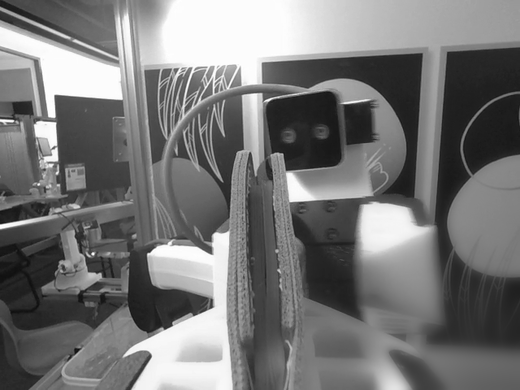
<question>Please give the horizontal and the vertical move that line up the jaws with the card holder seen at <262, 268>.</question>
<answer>left: 1 mm, then up: 20 mm</answer>
